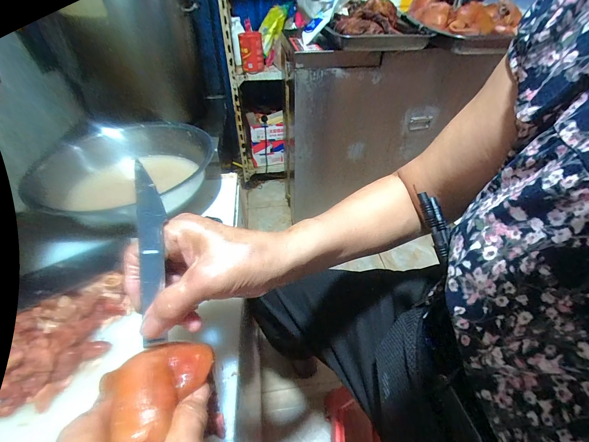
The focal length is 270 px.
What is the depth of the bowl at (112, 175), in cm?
52.1
